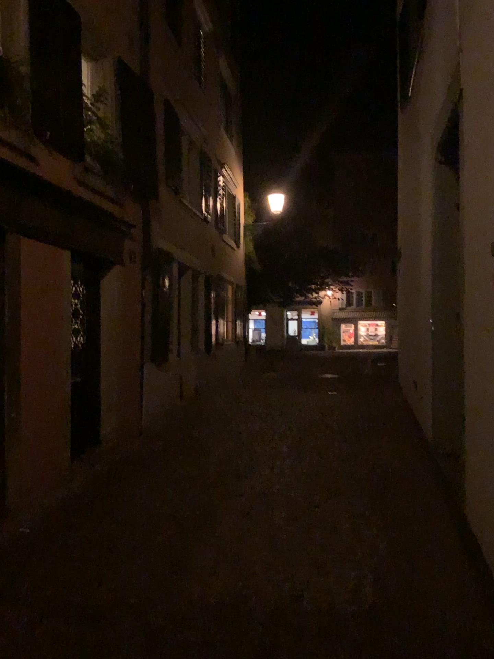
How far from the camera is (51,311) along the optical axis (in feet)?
15.2

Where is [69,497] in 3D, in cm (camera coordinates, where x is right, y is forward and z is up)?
(-145, 452, -143)

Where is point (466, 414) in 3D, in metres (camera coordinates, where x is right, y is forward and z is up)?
(1.40, 3.51, -0.59)

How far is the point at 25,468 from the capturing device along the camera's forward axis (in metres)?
4.23

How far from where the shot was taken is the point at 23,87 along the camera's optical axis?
3.88 m

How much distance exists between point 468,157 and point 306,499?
9.27ft

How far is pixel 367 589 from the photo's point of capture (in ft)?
10.00

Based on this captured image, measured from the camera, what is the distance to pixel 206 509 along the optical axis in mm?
4316

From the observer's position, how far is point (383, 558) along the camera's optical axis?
339cm

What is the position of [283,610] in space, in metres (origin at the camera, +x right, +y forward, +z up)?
(0.19, 2.88, -1.51)

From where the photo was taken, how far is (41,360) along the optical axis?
14.7ft

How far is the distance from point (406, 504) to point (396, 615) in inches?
60.5

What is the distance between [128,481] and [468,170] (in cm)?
374

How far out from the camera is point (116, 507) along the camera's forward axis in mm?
4344

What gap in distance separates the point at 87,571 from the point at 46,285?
229 cm

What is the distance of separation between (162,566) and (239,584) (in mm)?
535

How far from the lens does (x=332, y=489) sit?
467cm
